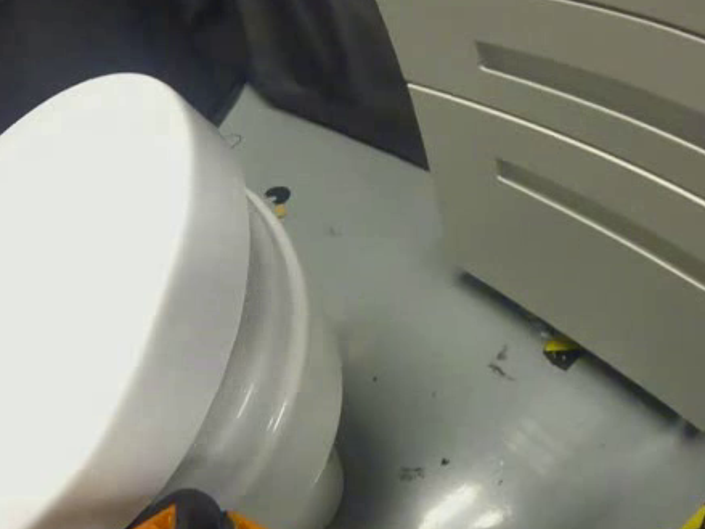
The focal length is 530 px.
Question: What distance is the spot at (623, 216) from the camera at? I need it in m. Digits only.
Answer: 0.36

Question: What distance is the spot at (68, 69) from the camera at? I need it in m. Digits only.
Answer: 0.80

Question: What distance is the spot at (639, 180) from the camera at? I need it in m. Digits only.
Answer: 0.32

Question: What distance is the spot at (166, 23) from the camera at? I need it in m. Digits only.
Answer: 0.92

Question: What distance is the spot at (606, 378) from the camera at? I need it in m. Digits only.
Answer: 0.53

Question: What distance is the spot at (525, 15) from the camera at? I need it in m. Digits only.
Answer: 0.29

